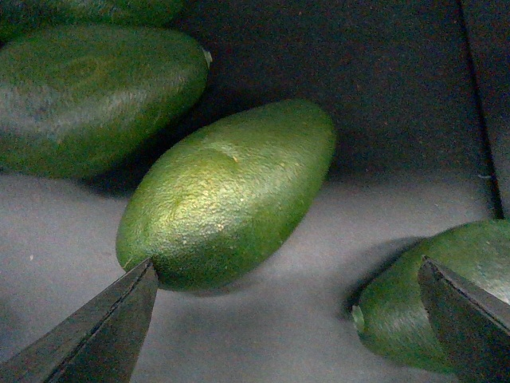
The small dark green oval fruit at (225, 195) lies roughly 1.1 in from the fingertips.
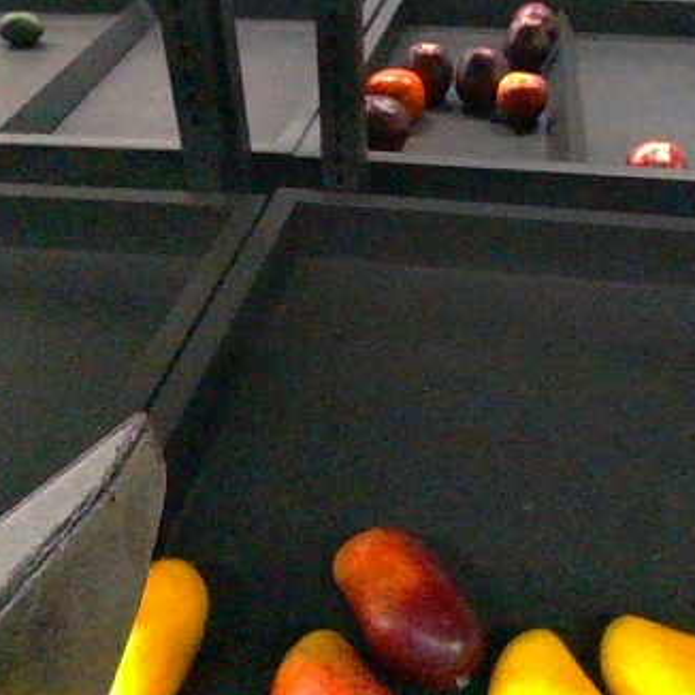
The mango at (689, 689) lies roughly 17.4 in from the fingertips.
